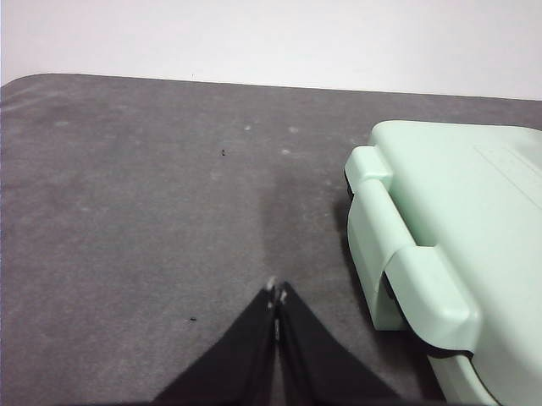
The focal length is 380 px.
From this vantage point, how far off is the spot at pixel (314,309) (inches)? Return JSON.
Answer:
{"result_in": 10.6}
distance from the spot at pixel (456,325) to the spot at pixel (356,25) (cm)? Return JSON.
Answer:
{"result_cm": 59.9}
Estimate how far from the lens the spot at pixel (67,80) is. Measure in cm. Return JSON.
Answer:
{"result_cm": 64.1}
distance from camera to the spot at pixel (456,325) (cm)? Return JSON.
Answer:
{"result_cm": 17.1}
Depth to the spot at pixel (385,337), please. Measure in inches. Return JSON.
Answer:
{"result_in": 9.9}
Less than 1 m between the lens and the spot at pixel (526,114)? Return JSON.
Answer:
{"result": true}
